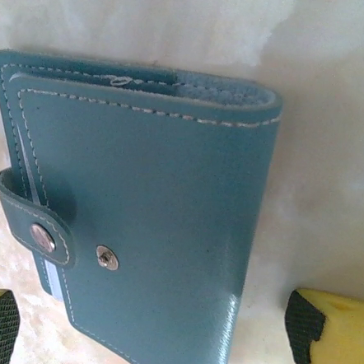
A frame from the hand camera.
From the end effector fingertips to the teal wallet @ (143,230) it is 0.024m.
